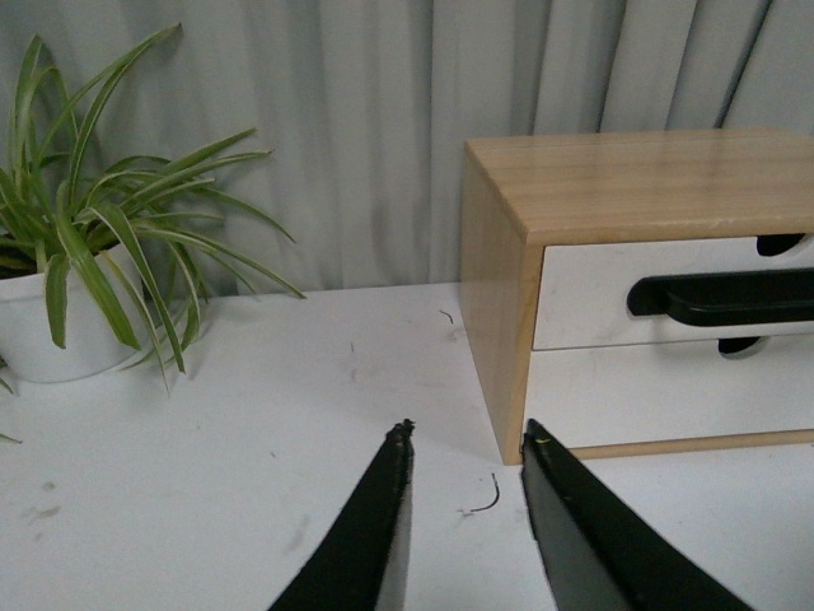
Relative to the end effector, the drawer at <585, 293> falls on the right.
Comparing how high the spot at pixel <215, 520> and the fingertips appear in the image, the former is lower.
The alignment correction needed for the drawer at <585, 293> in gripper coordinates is 11 centimeters right and 9 centimeters down.
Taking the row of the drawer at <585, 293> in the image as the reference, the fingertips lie below it.
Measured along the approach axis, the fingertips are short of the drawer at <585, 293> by 22 centimeters.
